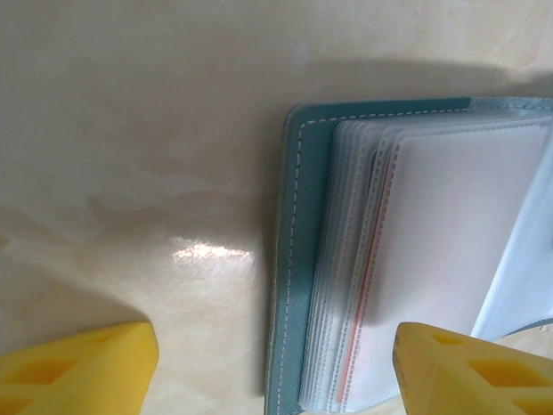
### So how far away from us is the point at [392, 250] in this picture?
That's 0.084 meters.

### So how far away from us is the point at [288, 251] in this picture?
That's 0.084 meters.

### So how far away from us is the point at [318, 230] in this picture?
That's 0.084 meters.

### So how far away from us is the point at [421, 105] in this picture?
That's 0.089 meters.

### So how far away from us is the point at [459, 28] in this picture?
That's 0.089 meters.

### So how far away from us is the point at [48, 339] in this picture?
That's 0.079 meters.

